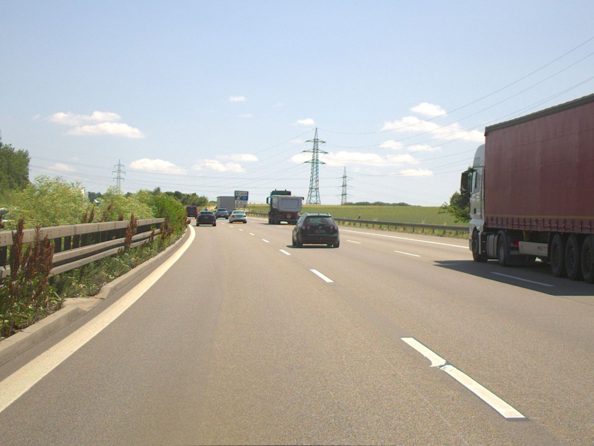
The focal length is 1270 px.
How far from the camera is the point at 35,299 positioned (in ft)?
48.9

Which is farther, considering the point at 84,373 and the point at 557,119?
the point at 557,119

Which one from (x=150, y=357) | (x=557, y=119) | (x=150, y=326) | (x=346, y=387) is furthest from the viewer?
(x=557, y=119)

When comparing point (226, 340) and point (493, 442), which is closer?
point (493, 442)

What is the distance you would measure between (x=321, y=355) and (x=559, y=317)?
21.3ft

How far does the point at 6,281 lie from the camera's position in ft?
48.1

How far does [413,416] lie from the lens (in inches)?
382

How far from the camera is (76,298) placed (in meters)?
18.0

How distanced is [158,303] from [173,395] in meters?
10.9

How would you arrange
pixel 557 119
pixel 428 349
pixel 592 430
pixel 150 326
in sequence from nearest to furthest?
pixel 592 430, pixel 428 349, pixel 150 326, pixel 557 119

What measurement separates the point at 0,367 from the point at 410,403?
3878 mm

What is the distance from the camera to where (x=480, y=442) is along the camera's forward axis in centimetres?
872

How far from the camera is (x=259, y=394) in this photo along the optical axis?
10.8 meters

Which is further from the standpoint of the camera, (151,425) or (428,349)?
(428,349)

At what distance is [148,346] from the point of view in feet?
47.7

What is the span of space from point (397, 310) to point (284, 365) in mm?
7783

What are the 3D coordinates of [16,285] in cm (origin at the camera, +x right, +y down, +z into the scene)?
(-320, 72, 1448)

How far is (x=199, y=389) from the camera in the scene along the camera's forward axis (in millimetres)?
11031

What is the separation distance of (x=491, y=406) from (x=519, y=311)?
32.9 ft

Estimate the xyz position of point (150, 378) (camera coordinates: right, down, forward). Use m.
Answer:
(-1.34, 1.42, 11.67)

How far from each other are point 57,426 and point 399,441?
8.04ft

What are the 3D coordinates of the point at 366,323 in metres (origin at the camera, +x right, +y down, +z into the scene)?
(0.98, 1.40, 17.77)

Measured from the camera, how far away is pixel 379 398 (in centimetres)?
1059
